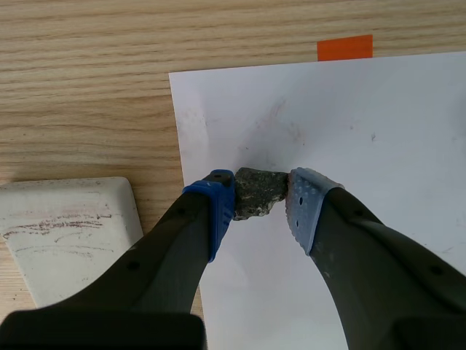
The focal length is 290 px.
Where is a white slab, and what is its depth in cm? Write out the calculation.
Position in the image: (66, 233)
Edge pixels: (8, 249), (138, 216)
Span in pixels = √((138 - 8)² + (249 - 216)²) = 134 px
Physical span ≈ 6.3 cm
Depth = focal length × physical span / span in pixels = 290 × 6.3 / 134 = 13.6 cm
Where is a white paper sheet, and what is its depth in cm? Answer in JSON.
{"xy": [364, 146], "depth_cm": 11.9}
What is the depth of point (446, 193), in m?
0.126
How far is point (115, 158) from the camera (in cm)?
12.7
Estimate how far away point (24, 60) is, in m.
0.113
